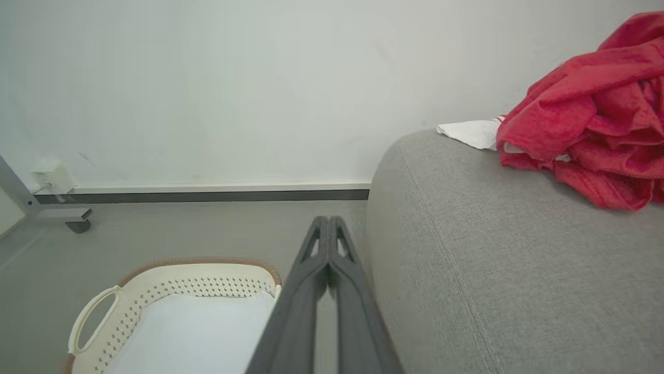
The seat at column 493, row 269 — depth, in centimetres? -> The depth is 21.8 centimetres.
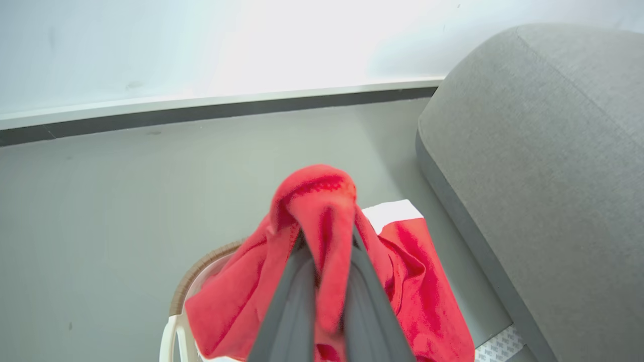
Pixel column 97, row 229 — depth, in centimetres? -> The depth is 41.2 centimetres.
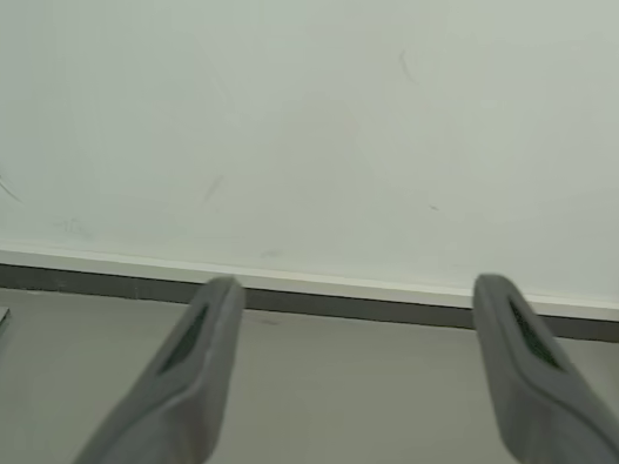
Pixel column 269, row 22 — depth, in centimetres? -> The depth is 62.0 centimetres.
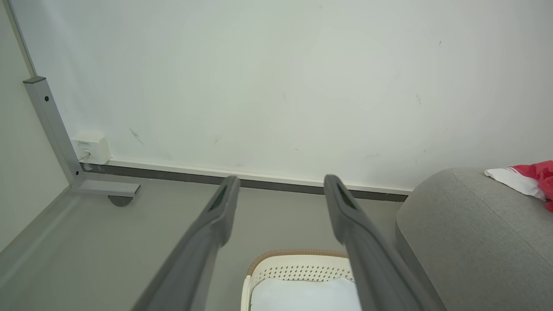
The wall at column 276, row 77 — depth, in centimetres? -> The depth is 62.2 centimetres.
